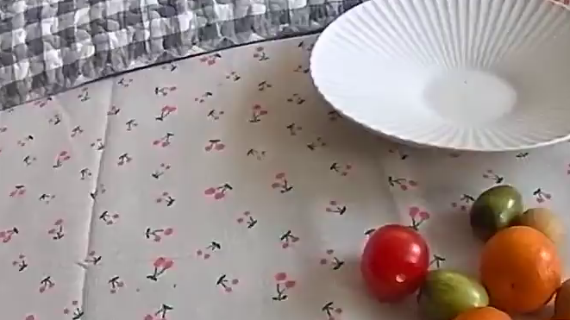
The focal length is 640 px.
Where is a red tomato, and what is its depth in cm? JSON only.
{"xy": [397, 254], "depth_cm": 32.2}
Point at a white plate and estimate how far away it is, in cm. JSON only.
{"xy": [465, 68], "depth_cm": 46.6}
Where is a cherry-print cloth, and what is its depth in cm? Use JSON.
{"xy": [158, 235], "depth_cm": 38.8}
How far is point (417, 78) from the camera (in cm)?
45.7
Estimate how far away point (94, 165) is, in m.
0.442
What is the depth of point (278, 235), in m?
0.377
